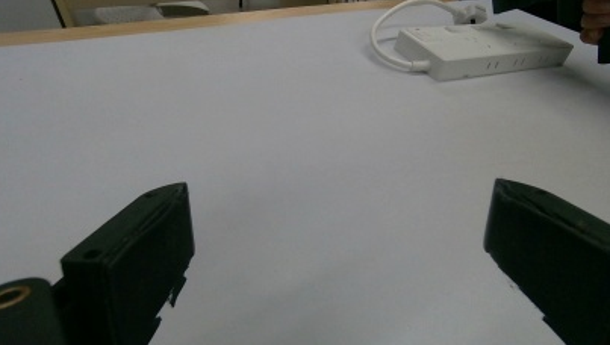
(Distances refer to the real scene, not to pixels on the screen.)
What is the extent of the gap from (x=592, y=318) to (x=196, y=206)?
0.190 meters

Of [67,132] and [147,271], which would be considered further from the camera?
[67,132]

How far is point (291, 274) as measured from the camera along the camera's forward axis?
17.8cm

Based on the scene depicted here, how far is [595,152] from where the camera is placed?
288 millimetres

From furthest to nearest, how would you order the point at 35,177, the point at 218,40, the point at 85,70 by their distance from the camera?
the point at 218,40 > the point at 85,70 > the point at 35,177

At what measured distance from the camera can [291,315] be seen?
16.2cm

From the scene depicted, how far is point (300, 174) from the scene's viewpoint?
235 mm

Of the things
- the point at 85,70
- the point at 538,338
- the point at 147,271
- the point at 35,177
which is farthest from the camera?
the point at 85,70

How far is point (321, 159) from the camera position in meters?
0.249

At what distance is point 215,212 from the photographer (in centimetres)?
20.4

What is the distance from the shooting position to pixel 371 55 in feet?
1.301

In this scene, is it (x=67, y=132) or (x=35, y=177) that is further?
(x=67, y=132)

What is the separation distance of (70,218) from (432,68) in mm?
355

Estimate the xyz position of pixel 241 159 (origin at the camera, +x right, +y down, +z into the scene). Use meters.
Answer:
(-0.047, -0.009, 0.242)

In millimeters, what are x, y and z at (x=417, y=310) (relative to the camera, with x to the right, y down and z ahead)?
(58, 72, 169)

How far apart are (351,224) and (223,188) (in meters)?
0.088

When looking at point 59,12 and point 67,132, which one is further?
point 59,12

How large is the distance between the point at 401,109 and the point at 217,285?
230 millimetres

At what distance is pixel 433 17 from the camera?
523 millimetres

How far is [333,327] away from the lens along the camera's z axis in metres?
0.159

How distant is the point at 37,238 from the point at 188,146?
4.19 inches

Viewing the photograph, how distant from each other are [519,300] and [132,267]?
0.196 meters

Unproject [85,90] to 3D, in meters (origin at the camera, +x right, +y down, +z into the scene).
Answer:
(-0.195, -0.073, 0.290)
